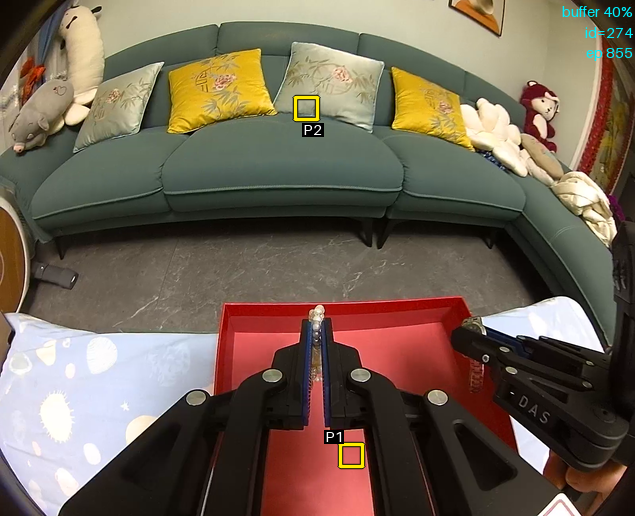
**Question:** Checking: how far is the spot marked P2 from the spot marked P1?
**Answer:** about 104.6 cm

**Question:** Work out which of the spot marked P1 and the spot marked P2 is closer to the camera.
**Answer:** the spot marked P1

